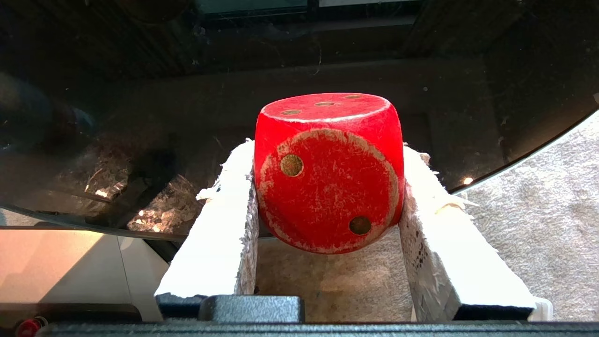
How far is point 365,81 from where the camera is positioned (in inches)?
8.83

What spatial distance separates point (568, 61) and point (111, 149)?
0.347 metres

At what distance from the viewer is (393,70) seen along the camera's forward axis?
22.5cm

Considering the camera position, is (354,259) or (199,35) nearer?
(199,35)

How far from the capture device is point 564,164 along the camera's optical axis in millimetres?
645

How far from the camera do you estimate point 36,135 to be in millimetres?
221

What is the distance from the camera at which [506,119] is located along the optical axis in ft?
0.715

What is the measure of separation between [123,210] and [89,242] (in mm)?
235

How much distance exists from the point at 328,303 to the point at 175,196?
48.9 centimetres

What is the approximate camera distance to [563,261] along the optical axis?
0.613 metres

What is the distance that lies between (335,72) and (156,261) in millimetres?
317

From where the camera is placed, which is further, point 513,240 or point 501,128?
point 513,240

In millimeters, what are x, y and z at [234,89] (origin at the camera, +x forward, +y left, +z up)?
(223, 49, 60)

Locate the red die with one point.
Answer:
[328, 173]

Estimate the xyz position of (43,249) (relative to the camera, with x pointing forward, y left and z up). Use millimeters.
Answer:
(382, 327, -101)

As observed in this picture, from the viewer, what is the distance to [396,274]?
0.612m

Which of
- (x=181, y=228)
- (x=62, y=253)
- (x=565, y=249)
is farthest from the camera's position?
(x=565, y=249)

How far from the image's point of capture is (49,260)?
38.0 cm
